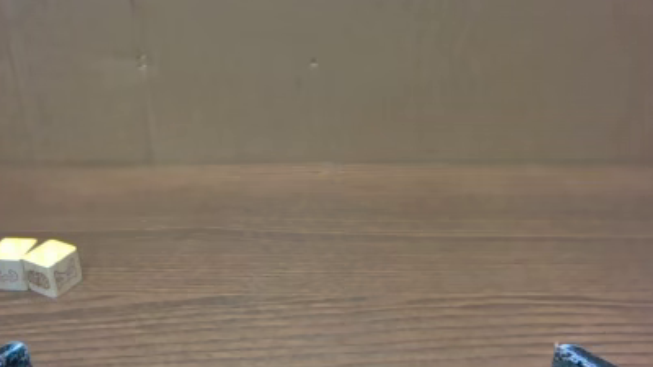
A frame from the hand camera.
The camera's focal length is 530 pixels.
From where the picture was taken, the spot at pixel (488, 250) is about 469 millimetres away.
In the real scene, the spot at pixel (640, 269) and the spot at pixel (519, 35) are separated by 265 millimetres, point to point.
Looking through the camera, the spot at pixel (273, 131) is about 612 millimetres away.
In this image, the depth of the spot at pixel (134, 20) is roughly 550 millimetres.
